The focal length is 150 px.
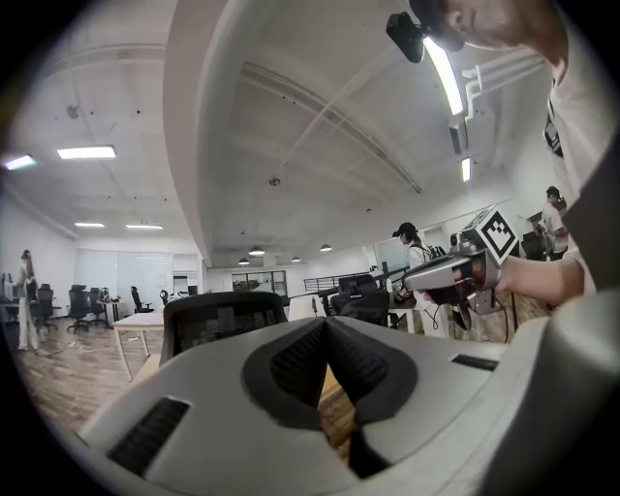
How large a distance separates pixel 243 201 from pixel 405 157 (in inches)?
159.38

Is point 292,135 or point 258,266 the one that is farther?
point 258,266

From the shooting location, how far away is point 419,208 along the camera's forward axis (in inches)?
165.17

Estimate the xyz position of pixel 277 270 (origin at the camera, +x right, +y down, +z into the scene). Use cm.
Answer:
(-162.8, 107.0, 601.8)

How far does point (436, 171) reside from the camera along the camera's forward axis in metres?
3.096

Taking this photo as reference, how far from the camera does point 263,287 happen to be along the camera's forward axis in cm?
575.3

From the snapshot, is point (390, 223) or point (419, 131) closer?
point (419, 131)

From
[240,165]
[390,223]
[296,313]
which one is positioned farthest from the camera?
[390,223]

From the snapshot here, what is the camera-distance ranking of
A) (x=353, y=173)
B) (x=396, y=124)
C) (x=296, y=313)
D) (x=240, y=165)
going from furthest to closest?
(x=353, y=173) → (x=240, y=165) → (x=396, y=124) → (x=296, y=313)

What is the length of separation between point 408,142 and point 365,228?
3475 millimetres

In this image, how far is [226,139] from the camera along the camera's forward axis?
1.836 metres

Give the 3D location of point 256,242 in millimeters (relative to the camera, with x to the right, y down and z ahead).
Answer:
(-2537, -124, 5938)

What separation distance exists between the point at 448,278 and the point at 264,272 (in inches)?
251.06

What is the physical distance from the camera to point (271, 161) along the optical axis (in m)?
2.538

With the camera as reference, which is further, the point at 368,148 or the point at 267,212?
the point at 267,212

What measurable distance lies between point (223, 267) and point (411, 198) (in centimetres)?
762.1

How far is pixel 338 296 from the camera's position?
1239 mm

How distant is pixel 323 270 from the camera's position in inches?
221.22

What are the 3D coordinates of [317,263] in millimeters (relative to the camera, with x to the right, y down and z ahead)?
(51, 733, 5754)

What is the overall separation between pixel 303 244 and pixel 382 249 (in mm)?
3187

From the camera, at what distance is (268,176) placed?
9.635 feet

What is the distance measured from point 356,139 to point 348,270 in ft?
14.020

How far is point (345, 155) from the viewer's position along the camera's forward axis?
2.664 meters
